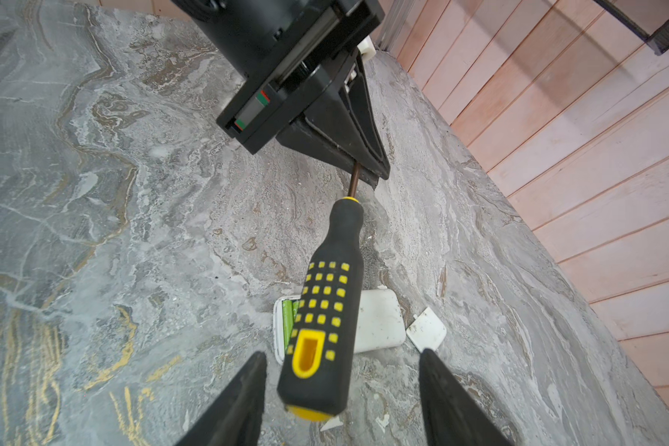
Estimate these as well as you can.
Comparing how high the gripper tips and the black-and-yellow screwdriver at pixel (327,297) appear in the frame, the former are lower.
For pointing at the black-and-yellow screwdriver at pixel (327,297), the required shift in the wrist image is up.
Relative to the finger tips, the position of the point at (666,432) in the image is lower.
